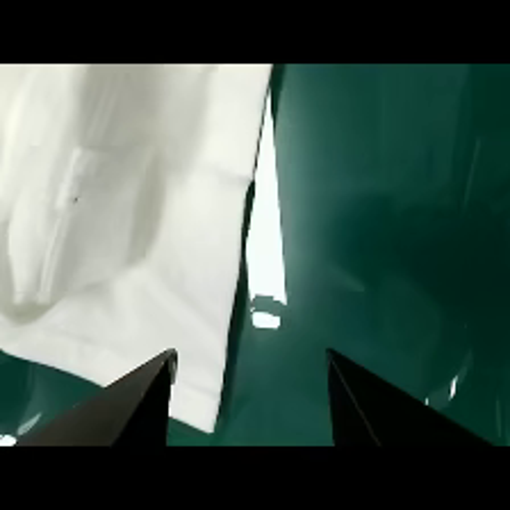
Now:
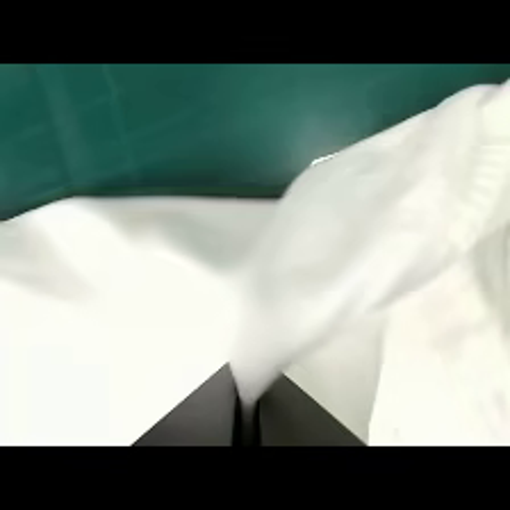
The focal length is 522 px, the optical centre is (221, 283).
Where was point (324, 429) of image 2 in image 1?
on the gripper
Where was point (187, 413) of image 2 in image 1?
on the gripper
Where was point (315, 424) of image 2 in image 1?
on the gripper
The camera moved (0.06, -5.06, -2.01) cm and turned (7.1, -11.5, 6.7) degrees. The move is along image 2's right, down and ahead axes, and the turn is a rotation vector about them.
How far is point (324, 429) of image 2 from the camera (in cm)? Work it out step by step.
Match in image 1: it moves with the camera, so can't triangulate
Depth ≈ 11.3 cm
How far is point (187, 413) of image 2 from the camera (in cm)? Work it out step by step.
Match in image 1: it moves with the camera, so can't triangulate
Depth ≈ 11.9 cm
